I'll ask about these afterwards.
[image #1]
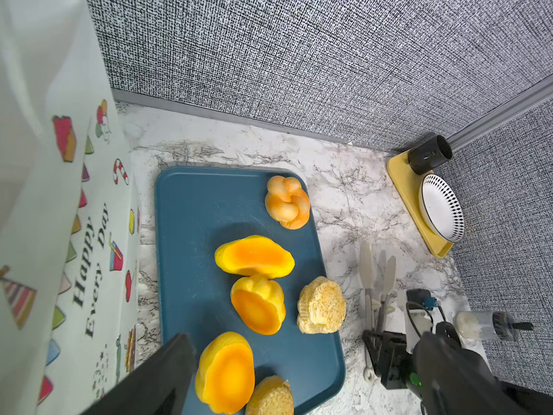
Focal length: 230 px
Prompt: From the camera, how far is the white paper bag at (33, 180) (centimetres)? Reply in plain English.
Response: Approximately 10.1 centimeters.

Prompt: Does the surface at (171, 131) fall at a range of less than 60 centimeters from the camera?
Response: Yes.

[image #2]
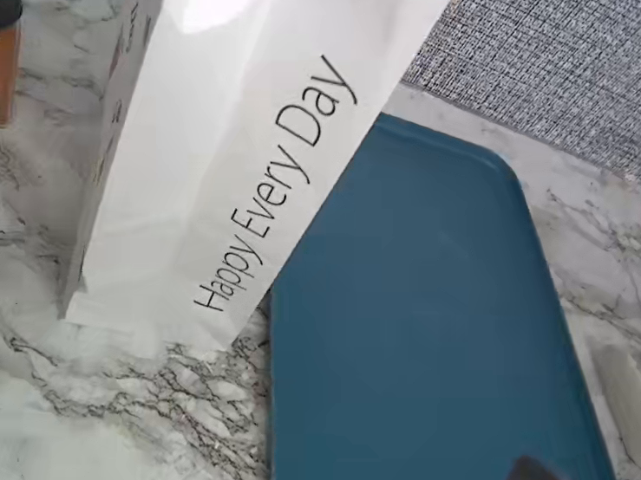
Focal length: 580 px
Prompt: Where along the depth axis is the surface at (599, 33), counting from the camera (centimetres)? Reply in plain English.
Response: Somewhere near 65.2 centimeters.

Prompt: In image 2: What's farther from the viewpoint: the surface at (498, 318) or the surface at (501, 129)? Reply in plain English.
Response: I think the surface at (501, 129).

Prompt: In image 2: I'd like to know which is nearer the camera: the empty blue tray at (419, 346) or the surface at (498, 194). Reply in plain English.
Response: The empty blue tray at (419, 346) is the nearer one.

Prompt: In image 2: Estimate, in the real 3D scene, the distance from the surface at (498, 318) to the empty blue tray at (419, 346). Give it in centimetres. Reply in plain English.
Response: I'd say 8.9 centimeters.

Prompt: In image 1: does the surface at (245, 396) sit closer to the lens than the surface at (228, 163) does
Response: Yes.

